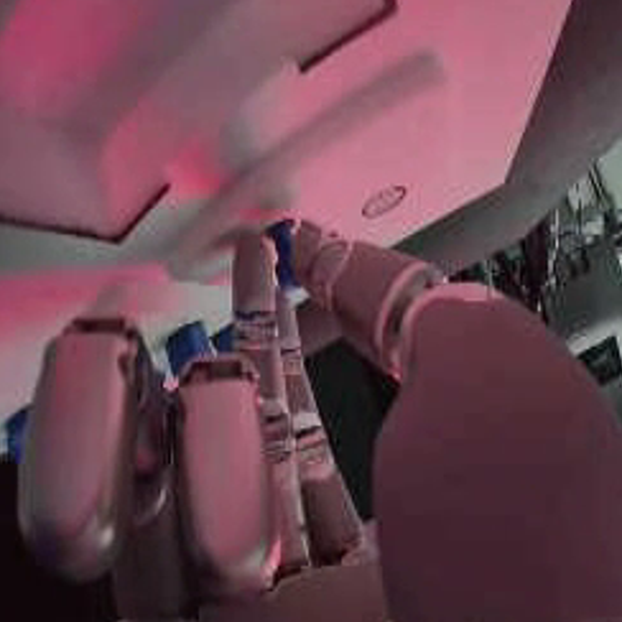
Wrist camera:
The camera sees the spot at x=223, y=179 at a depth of 97 mm.
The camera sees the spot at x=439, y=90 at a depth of 102 mm.
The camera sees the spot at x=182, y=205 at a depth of 99 mm.
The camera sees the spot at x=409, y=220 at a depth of 208 mm.
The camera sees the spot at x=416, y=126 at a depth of 117 mm.
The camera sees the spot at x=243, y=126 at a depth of 82 mm.
